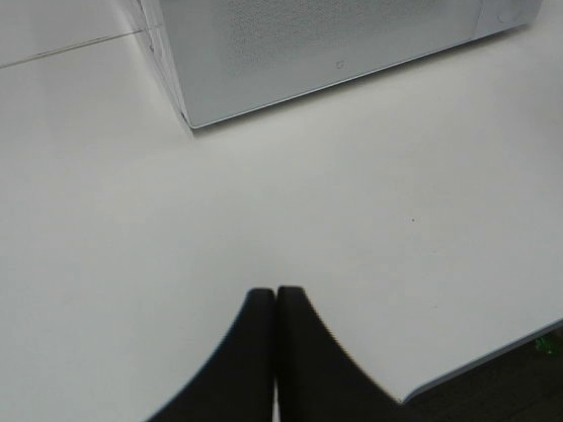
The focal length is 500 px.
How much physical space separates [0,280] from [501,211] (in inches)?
17.16

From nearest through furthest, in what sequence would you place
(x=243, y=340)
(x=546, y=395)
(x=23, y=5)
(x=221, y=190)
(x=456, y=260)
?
(x=243, y=340) → (x=456, y=260) → (x=221, y=190) → (x=23, y=5) → (x=546, y=395)

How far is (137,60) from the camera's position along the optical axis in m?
0.625

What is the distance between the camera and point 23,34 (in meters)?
0.676

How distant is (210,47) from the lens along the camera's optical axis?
438mm

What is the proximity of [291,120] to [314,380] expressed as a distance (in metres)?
0.473

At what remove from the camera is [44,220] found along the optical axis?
1.537 feet

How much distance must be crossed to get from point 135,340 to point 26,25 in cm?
53.0

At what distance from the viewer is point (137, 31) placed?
664 mm

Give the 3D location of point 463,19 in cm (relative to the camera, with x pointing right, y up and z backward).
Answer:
(20.1, 21.2, -55.4)

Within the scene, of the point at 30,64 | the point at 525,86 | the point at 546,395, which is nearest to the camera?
the point at 525,86

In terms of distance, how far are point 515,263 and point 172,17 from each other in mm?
347

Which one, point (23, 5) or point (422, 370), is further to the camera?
point (23, 5)

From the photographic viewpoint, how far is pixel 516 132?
0.505m

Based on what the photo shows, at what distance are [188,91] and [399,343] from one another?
292 mm

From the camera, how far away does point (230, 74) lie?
18.60 inches

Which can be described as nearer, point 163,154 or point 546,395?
point 163,154

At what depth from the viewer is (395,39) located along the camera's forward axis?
20.99 inches

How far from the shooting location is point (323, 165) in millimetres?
491

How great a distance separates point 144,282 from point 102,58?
0.351m

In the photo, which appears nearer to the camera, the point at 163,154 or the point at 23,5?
the point at 163,154

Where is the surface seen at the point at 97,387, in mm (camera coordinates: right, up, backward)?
(-132, -127, -366)

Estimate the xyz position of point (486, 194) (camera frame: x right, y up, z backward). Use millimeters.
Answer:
(185, 15, -456)
